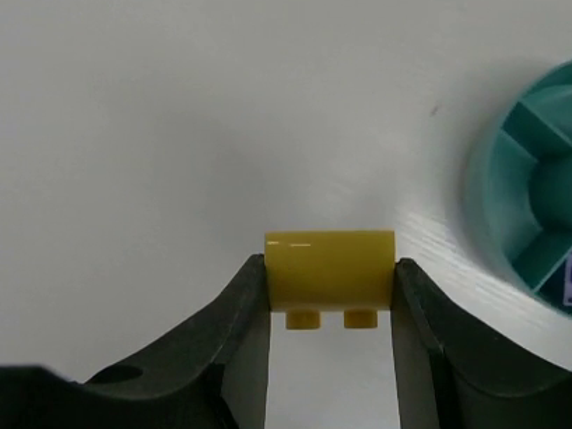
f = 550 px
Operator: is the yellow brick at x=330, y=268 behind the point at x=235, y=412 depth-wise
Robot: Yep.
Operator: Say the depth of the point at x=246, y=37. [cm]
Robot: 39.4 cm.
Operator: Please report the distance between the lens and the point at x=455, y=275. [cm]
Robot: 37.5 cm.
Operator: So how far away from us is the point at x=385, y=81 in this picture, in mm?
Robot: 380 mm.
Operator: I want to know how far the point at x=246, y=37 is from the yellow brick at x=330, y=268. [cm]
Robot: 29.5 cm.
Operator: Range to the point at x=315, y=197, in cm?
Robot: 38.9 cm.
